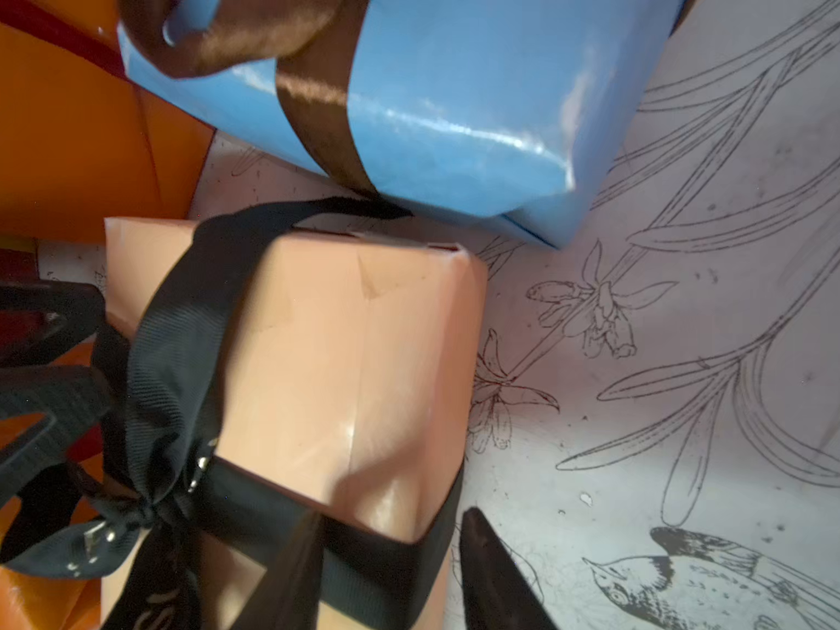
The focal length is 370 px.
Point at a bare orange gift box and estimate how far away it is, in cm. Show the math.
Location: (21, 145)
Edge pixels: (22, 235), (45, 42)
Size in pixels = √((45 − 22)² + (235 − 42)²) = 194 px
Real size ≈ 6.8 cm
Distance = focal length × real size / size in pixels = 370 × 6.8 / 194 = 13.0 cm
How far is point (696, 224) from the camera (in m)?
0.122
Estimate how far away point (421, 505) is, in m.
0.092
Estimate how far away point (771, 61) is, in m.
0.113
